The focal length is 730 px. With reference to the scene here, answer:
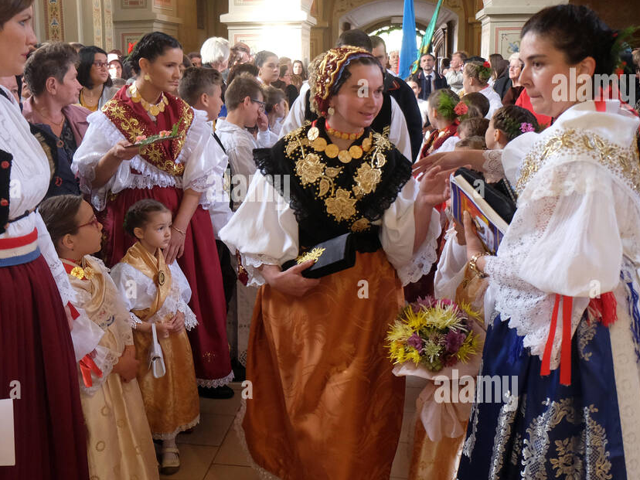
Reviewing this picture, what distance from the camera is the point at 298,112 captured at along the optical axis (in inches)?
131

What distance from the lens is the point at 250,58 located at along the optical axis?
857 cm

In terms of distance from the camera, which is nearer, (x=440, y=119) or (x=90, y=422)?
(x=90, y=422)

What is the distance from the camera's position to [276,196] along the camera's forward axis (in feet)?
9.05

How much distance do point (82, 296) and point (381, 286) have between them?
110 cm

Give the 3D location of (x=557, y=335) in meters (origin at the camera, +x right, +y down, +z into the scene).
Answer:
(0.62, 0.25, 1.98)

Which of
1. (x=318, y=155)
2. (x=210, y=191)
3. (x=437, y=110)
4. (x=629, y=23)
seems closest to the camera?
(x=318, y=155)

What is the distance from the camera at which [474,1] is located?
19038 millimetres

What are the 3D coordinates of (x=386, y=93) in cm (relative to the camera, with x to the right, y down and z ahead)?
(34, -75, 375)

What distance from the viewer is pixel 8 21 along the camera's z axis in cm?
175

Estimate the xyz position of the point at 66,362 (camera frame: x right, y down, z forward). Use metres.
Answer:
(-0.69, 0.34, 1.94)

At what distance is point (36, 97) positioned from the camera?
352 centimetres

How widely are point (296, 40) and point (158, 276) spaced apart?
1214cm

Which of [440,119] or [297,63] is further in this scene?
[297,63]

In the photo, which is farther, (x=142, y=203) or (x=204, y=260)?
(x=204, y=260)

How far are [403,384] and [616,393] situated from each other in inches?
35.9

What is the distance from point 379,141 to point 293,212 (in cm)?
41

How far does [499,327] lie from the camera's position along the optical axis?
2.24 m

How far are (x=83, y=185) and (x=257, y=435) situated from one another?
1.58 metres

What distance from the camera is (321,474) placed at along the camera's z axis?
268 centimetres

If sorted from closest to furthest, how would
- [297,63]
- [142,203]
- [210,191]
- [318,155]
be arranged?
1. [318,155]
2. [142,203]
3. [210,191]
4. [297,63]

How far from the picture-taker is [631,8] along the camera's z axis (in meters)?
18.9

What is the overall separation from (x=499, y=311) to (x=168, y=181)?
196 centimetres
